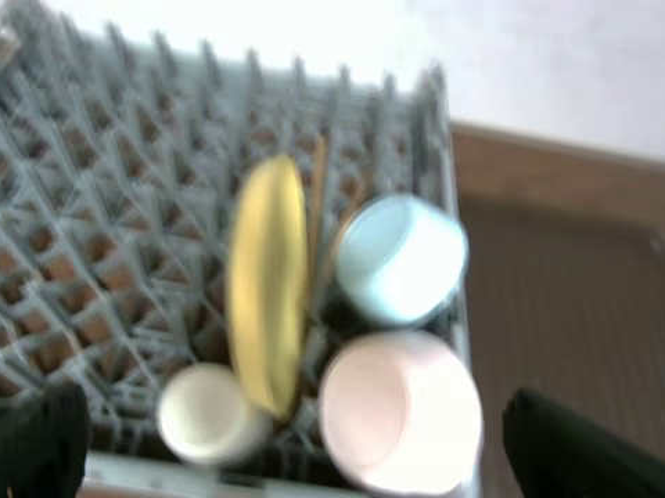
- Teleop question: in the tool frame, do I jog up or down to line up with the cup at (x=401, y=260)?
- Move the gripper down.
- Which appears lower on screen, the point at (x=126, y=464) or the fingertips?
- The point at (x=126, y=464) is lower in the image.
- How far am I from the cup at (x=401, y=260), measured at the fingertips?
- I'd put it at 267 mm.
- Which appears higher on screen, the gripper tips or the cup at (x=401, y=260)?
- In the image, the cup at (x=401, y=260) appears higher than the gripper tips.
